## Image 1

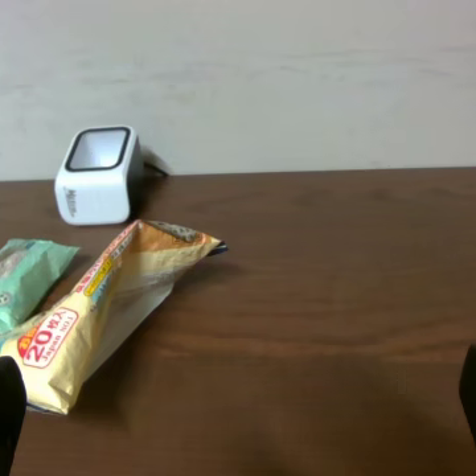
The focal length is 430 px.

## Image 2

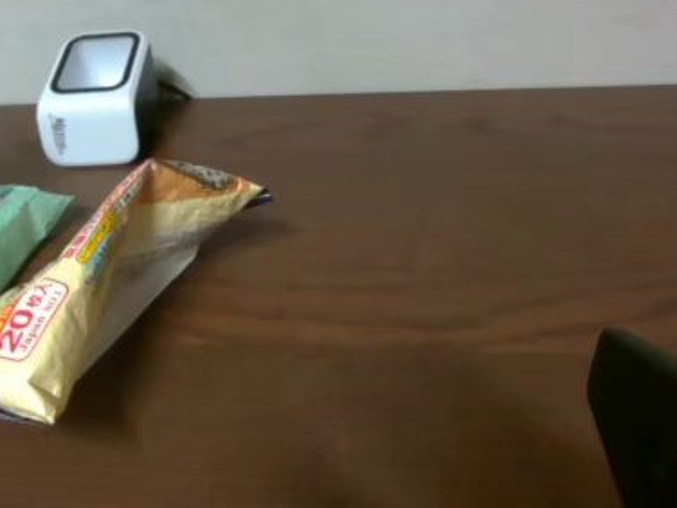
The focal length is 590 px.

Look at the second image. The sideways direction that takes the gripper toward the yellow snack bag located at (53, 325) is left.
